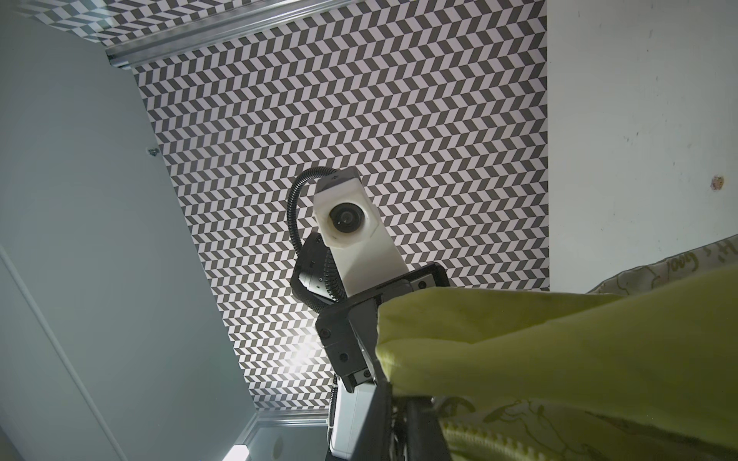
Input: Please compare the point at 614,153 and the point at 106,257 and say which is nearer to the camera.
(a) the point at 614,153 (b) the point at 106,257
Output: (a)
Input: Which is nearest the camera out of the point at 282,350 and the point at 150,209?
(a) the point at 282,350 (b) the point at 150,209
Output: (b)
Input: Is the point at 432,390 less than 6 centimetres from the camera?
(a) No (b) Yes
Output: (a)
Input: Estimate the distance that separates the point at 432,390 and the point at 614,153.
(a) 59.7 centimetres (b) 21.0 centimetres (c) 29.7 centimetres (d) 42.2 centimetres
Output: (d)
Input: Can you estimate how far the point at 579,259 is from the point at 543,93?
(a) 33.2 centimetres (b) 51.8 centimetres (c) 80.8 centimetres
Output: (a)
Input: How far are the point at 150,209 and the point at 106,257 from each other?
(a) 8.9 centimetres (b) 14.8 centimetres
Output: (b)
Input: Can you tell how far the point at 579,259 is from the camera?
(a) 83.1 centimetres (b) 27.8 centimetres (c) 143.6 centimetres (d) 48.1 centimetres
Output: (d)
